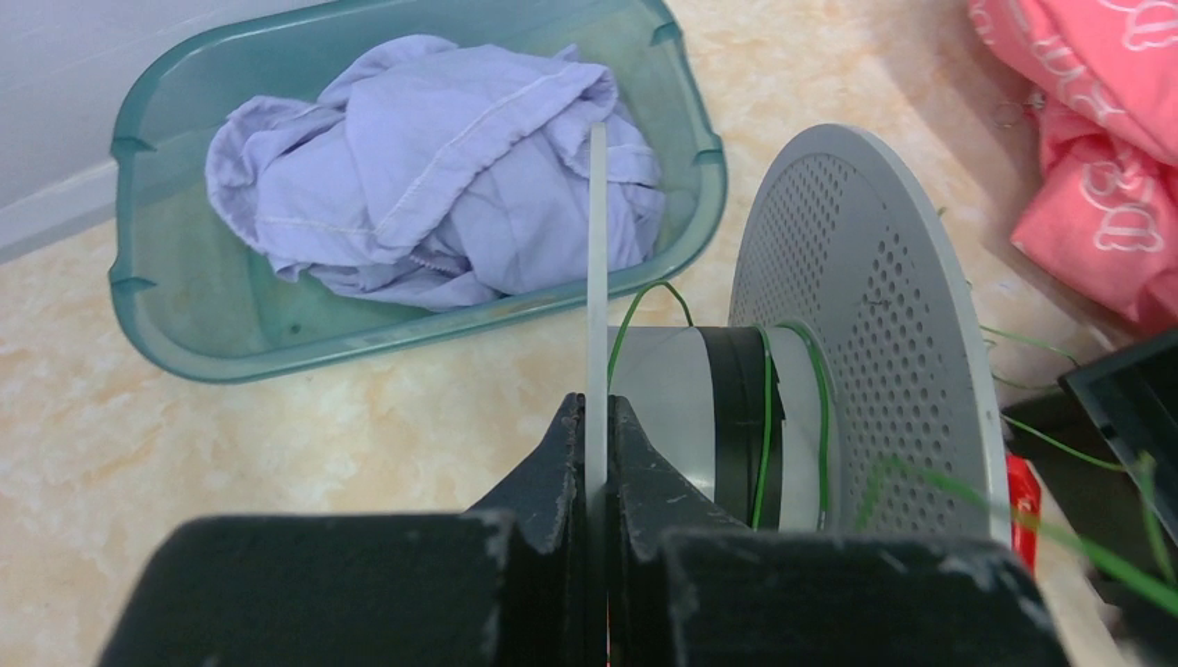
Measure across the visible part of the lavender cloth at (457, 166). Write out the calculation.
Real span ~ 27.4 cm
Endpoints: (225, 219), (634, 126)
Span in the image = sqrt((634 - 225)**2 + (219 - 126)**2) = 419 px
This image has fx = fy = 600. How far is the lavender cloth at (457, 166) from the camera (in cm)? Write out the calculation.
Distance = focal length * real span / span in the image = 600 * 27.4 / 419 = 39.2 cm
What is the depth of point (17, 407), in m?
0.405
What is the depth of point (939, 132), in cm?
46.1
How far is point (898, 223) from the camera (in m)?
0.123
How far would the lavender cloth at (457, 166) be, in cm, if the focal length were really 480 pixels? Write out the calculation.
Distance = focal length * real span / span in the image = 480 * 27.4 / 419 = 31.4 cm
